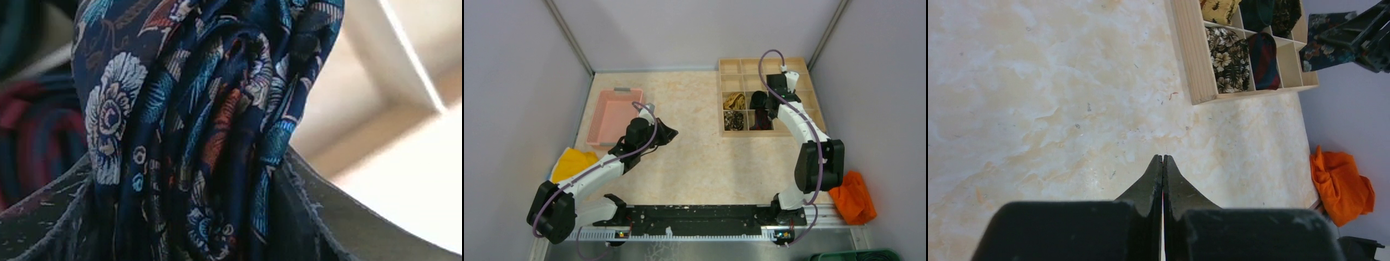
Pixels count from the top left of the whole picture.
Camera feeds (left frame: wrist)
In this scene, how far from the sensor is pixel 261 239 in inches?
4.43

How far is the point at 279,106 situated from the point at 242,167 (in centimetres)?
1.7

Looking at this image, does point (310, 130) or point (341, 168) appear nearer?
point (341, 168)

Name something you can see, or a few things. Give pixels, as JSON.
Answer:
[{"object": "navy floral rolled fabric tie", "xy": [212, 63]}]

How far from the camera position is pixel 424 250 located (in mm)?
76

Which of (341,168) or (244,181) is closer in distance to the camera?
(244,181)

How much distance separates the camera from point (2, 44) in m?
0.207

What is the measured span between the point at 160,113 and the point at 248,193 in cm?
2.6

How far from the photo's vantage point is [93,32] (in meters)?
0.121

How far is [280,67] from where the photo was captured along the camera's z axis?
121 mm

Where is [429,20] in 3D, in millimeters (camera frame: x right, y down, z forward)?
(109, -60, 292)

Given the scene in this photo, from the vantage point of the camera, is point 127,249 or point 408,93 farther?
point 408,93

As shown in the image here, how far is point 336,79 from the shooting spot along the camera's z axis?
11.25 inches

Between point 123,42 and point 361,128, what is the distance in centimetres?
19.7

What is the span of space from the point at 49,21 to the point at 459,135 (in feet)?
0.745

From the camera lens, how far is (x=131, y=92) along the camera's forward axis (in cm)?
10.3

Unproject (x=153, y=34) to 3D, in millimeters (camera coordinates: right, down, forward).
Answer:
(-15, -19, 105)

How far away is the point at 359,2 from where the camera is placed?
0.253 metres
